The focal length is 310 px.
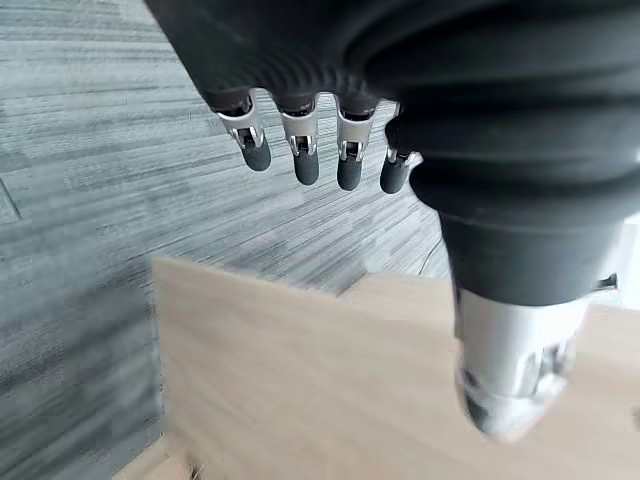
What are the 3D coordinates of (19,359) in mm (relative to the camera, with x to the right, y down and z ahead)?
(-472, 157, 480)

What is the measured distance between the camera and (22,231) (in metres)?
0.46

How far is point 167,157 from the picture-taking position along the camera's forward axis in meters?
0.61

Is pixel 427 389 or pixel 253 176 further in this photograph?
pixel 253 176

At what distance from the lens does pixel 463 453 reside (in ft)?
0.80

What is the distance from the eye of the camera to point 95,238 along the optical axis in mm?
535

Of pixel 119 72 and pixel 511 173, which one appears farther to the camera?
pixel 119 72

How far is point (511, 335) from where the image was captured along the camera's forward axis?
0.228 ft

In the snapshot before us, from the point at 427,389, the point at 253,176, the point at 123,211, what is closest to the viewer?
the point at 427,389

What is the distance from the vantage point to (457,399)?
243 mm

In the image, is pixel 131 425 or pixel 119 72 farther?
pixel 131 425

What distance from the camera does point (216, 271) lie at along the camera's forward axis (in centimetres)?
45.7

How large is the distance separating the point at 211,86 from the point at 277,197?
751 mm

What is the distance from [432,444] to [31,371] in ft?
1.97

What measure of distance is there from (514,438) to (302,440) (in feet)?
0.79

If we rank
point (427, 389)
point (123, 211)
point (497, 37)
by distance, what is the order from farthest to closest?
point (123, 211) → point (427, 389) → point (497, 37)

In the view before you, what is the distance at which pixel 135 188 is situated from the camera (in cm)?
57.1

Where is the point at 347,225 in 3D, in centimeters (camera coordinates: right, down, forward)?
(7.1, -11.0, 107.1)

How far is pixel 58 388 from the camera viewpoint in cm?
52.3

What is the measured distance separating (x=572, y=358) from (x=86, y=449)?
2.461ft

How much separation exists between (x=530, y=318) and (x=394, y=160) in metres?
0.10

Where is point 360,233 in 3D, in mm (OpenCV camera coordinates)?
(123, -88, 1137)

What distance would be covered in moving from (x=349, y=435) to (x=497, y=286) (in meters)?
0.31
